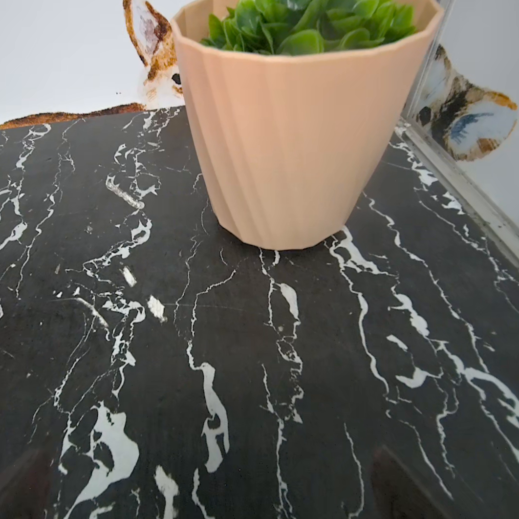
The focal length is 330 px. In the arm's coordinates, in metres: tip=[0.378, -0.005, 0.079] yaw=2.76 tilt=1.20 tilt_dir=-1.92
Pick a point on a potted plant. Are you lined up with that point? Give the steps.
Potted plant: pixel (298, 76)
Where the gripper would land if lowered straight down: (224, 509)
Offset right in the image ≈ 0.038 m
Offset up in the image ≈ 0.124 m
Image right, in the arm's axes = (cos(yaw), sin(yaw)) = (cos(2.76), sin(2.76)) = (-0.928, 0.372)
Image up, in the arm's axes = (-sin(yaw), cos(yaw)) = (-0.372, -0.928)
Move = offset right × image right + offset up × image up = 0.038 × (-0.928, 0.372) + 0.124 × (-0.372, -0.928) = (-0.081, -0.101) m
Goal = tip + move = (0.378, -0.005) + (-0.081, -0.101) = (0.297, -0.106) m
Distance to move = √((-0.081)² + (-0.101)²) = 0.129 m
Lined up (within 0.02 m)? 0.129 ≥ 0.02, so no
